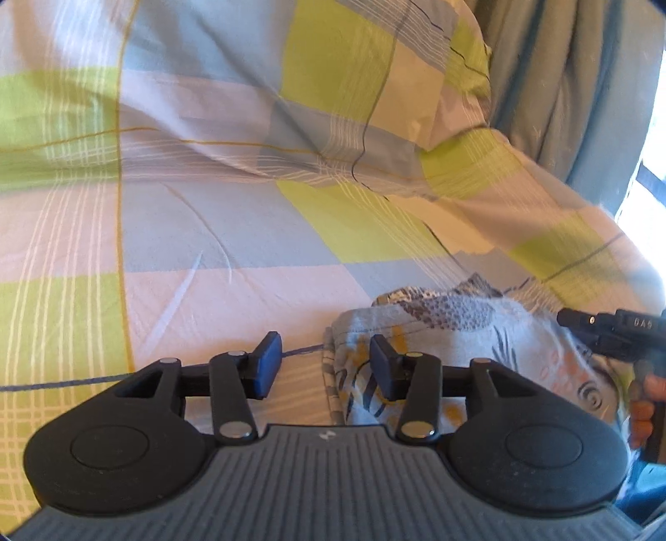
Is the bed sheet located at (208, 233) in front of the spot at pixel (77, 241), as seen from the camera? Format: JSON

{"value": false}

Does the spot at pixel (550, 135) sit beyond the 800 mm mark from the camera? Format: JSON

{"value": false}

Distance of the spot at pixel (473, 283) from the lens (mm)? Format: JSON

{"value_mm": 253}

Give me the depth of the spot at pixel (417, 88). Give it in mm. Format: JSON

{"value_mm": 418}

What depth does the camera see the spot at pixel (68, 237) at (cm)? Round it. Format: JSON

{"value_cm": 16}

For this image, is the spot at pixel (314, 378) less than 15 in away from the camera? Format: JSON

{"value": true}

